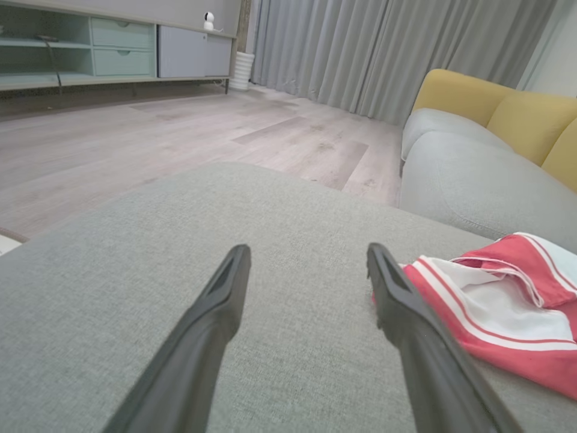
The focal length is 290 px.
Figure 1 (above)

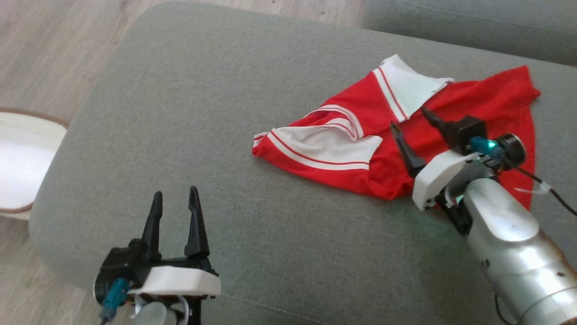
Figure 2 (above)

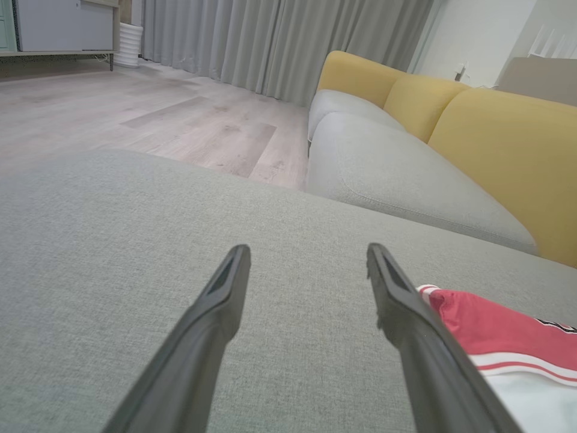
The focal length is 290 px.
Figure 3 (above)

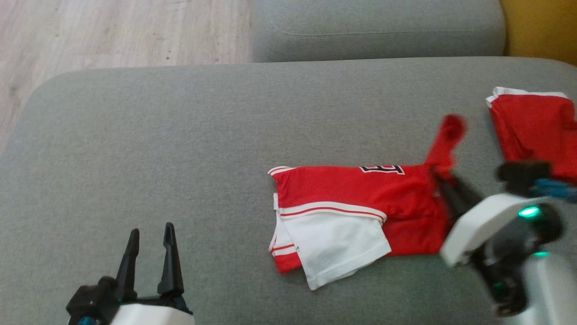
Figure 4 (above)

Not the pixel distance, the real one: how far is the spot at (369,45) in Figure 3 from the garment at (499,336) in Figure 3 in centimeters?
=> 372 centimetres.
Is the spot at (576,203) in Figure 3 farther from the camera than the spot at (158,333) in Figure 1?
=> Yes.
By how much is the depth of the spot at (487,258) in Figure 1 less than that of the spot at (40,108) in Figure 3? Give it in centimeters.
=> 116 centimetres.
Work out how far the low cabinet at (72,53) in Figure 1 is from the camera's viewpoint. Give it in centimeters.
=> 161 centimetres.
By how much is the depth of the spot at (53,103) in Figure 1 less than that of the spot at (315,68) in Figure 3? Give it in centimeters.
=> 173 centimetres.
